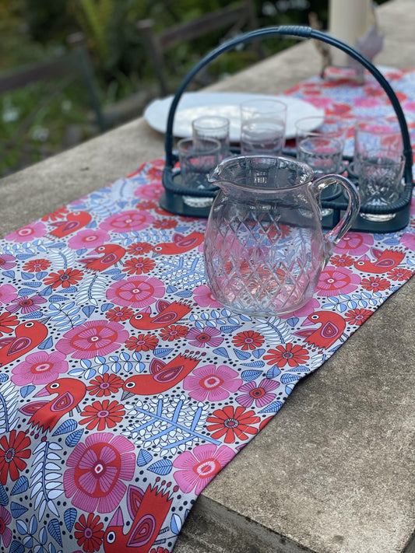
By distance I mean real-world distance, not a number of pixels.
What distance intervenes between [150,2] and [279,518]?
14.3 feet

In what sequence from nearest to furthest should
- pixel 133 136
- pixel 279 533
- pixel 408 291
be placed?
pixel 279 533 < pixel 408 291 < pixel 133 136

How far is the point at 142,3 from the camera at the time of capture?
14.1 feet

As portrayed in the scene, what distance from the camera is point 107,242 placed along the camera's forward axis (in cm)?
108

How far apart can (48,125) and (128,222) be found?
133 inches

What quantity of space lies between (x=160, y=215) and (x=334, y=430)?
595mm

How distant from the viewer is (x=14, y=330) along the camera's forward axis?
2.80 ft

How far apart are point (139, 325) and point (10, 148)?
1.30 meters

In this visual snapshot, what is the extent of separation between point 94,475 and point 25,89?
426 centimetres

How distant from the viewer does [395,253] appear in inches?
39.7

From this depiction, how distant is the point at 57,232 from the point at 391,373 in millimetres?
634

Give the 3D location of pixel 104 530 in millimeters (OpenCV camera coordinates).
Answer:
(-102, 254, 636)

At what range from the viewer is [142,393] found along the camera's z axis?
2.39ft

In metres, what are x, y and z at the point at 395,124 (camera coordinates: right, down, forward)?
(0.42, -0.34, 1.44)

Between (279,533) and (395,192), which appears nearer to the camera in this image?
(279,533)

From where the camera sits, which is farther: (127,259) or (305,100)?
(305,100)

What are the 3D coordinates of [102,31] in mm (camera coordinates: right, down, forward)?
(-714, -1666, 4336)

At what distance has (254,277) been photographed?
835 mm

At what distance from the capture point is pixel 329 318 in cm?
85

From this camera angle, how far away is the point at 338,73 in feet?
6.17

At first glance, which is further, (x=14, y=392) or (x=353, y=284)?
(x=353, y=284)

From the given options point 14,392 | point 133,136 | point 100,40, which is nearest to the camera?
point 14,392

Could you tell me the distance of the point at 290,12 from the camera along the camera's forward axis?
15.4 ft
